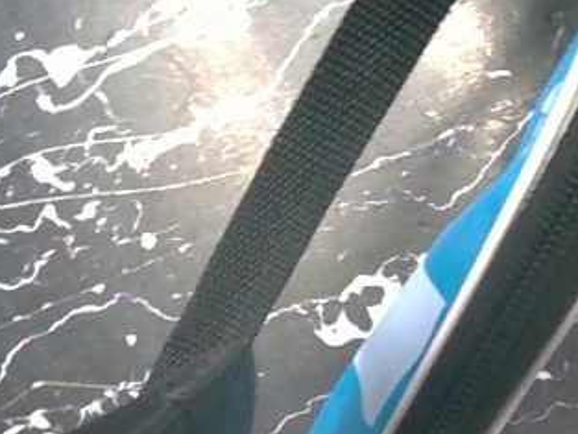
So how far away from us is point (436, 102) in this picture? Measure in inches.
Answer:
In this image, the depth of point (436, 102) is roughly 11.7 inches.
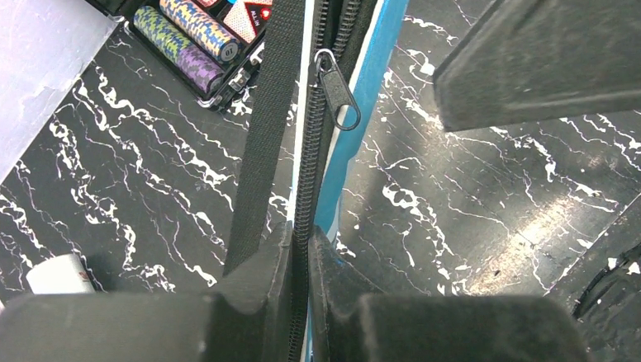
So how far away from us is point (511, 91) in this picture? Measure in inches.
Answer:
In this image, the depth of point (511, 91) is roughly 3.0 inches.
